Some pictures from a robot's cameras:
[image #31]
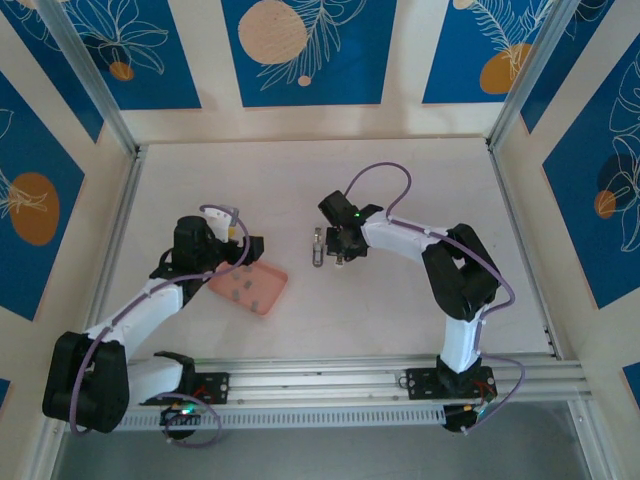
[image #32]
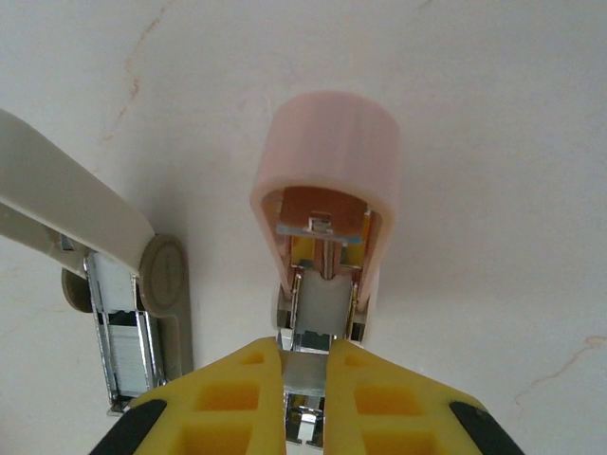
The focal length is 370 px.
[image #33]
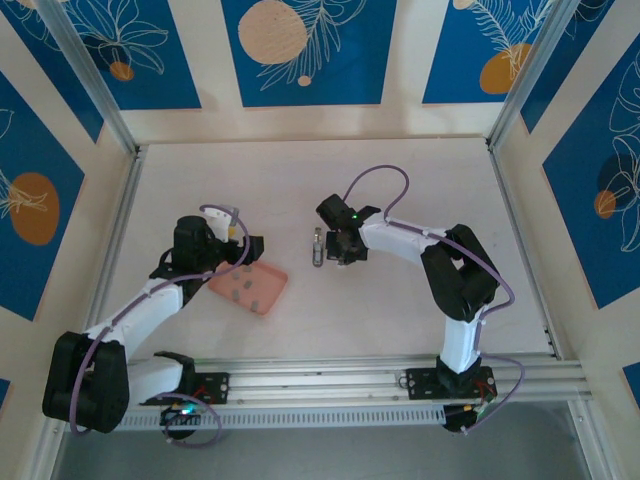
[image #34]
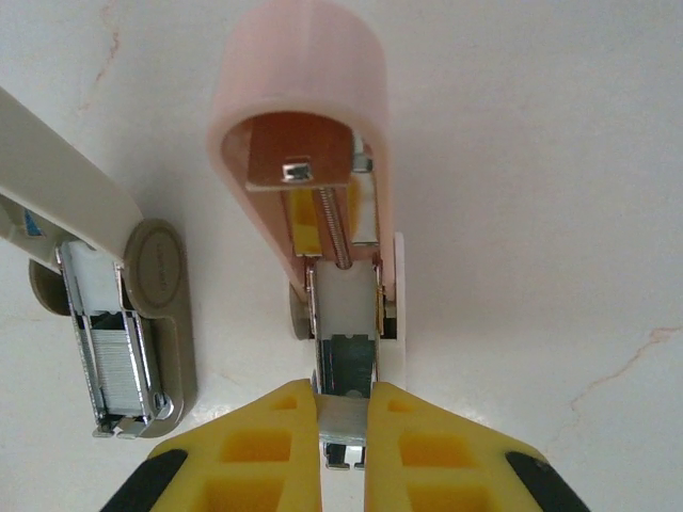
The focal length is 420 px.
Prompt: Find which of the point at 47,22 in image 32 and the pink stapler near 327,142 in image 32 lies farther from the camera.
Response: point at 47,22 in image 32

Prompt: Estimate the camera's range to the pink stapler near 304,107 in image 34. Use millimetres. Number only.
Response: 46

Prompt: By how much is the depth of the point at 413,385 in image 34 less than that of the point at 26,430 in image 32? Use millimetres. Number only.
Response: 31

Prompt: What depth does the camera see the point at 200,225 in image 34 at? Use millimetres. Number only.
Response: 118

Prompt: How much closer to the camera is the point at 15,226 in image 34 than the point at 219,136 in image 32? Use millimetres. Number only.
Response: 31

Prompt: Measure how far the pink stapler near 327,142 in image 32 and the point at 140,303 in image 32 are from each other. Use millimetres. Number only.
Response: 83

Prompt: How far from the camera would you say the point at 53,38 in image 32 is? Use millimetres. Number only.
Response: 124

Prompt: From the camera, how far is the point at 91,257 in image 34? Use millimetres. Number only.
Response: 101

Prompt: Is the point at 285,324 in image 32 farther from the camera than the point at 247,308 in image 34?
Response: no

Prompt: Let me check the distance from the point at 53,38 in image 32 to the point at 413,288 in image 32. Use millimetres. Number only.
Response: 144

